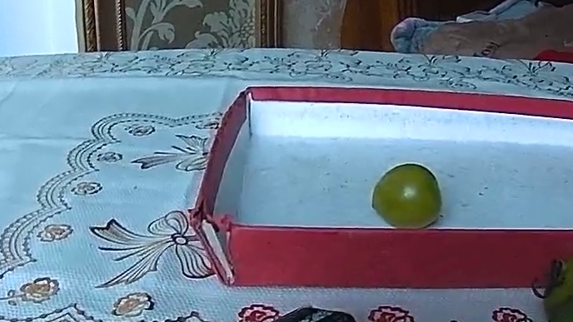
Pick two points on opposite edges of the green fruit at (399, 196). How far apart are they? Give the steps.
Actual size ~ 3.4 cm
Opposite edges: (372, 196), (440, 196)
Apparent size = 440 - 372 = 68 px
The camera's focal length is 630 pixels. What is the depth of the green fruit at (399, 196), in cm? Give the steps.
Distance from the camera = focal length * actual size / apparent size = 630 * 3.4 / 68 = 31.5 cm
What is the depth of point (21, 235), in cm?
30.3
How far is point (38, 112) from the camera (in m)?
0.48
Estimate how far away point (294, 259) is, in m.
0.25
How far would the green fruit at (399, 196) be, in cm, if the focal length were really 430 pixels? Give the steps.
Distance from the camera = focal length * actual size / apparent size = 430 * 3.4 / 68 = 21.5 cm
